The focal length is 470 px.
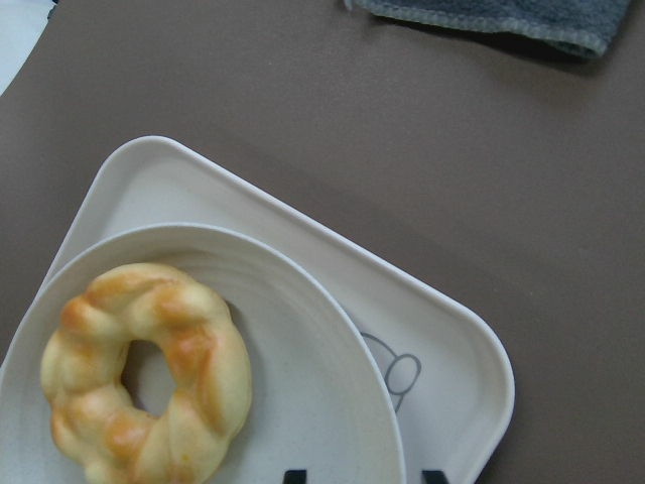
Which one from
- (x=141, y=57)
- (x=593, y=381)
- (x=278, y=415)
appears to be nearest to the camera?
(x=593, y=381)

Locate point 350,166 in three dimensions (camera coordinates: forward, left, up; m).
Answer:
(0.213, -0.012, 0.034)

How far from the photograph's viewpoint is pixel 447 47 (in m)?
0.20

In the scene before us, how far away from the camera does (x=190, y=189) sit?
0.776ft

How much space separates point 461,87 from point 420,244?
70 millimetres

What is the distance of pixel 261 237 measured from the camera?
0.22 m

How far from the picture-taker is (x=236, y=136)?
23.3cm

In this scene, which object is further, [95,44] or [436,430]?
[95,44]

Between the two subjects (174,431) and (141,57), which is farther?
(141,57)

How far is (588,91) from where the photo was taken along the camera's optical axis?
18.5cm

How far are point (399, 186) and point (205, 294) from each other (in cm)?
9.6

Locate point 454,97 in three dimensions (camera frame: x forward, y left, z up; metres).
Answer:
(0.201, -0.056, 0.062)

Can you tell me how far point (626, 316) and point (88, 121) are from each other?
279 millimetres

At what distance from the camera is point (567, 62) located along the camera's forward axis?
0.616 feet

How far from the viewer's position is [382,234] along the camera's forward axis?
0.673 feet

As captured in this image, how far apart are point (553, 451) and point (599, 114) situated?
0.13 metres

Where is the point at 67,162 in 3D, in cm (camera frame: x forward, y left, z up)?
(26.5, 14.6, 4.4)

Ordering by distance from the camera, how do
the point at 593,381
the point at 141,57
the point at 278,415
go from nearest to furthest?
the point at 593,381 → the point at 278,415 → the point at 141,57

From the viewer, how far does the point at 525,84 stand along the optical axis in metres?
0.19

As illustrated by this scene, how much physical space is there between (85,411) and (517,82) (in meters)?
0.23

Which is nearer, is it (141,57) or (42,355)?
(42,355)

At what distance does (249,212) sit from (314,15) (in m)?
0.10

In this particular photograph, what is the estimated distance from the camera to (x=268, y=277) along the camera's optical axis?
20.2cm
